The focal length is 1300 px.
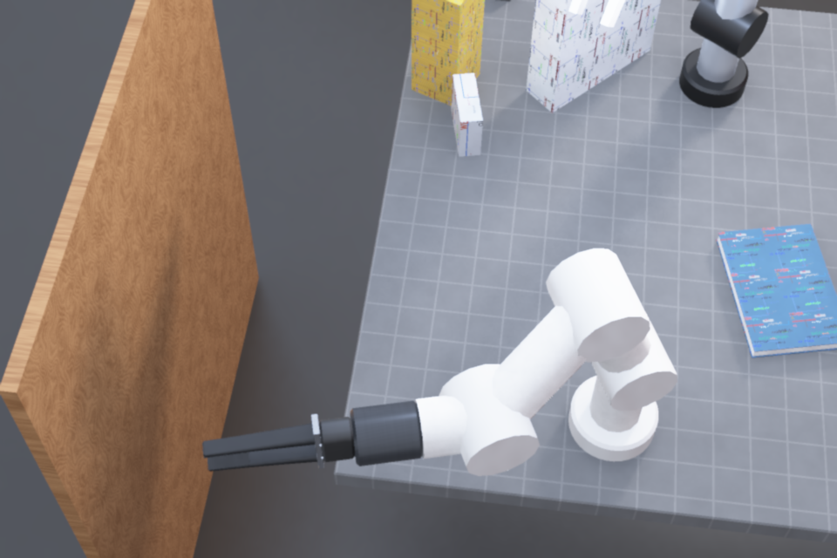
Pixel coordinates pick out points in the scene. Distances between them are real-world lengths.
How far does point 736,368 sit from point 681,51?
20.68 inches

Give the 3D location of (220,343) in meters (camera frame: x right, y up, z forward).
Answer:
(-0.366, -0.118, 2.402)

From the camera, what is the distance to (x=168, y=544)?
2168 millimetres

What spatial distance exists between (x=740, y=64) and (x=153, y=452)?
104.4 centimetres

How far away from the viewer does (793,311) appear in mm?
1601

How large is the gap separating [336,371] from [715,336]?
1.13 m

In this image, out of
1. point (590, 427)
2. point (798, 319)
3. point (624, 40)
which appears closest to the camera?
point (590, 427)

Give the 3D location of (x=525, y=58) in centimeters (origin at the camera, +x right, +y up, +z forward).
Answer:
(15.3, 31.4, 185.8)

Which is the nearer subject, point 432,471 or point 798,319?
point 432,471

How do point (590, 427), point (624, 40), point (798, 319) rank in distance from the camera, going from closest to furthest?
point (590, 427) → point (798, 319) → point (624, 40)

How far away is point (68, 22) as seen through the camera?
3.13m

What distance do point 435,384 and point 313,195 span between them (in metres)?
1.34

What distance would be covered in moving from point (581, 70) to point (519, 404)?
0.66m

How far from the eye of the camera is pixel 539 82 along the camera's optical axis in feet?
5.85

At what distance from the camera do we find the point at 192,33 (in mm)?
1968

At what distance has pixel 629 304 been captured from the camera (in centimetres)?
124.8

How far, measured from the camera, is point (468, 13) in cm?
168.7

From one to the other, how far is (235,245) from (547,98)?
860 millimetres

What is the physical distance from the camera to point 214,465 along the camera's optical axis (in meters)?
1.29

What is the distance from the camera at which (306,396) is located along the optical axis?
255.5 centimetres

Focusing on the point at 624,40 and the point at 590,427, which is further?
the point at 624,40

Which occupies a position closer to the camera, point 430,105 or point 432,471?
point 432,471

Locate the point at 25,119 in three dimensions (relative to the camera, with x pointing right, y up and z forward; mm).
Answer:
(-891, 361, 2952)
